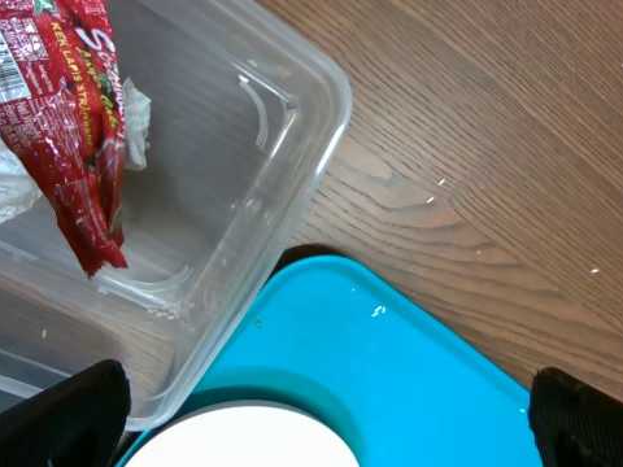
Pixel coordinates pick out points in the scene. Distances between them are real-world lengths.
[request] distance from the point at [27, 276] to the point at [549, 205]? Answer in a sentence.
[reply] The real-world distance between the point at [27, 276] and the point at [549, 205] is approximately 0.368 m.
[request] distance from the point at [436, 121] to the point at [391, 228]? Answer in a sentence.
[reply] The real-world distance between the point at [436, 121] and the point at [391, 228] is approximately 0.081 m.
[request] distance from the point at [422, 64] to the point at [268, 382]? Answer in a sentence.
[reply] The real-world distance between the point at [422, 64] and the point at [268, 382] is approximately 0.249 m.
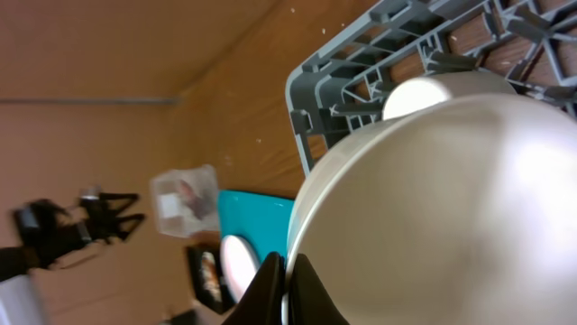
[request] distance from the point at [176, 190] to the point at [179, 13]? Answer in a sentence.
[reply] The real-world distance between the point at [176, 190] and the point at [179, 13] is approximately 0.441 m.
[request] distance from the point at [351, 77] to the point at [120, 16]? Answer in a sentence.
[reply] The real-world distance between the point at [351, 77] and the point at [120, 16] is approximately 0.393 m.
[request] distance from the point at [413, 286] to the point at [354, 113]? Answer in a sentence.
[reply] The real-world distance between the point at [413, 286] and the point at [354, 113] is approximately 0.217 m.
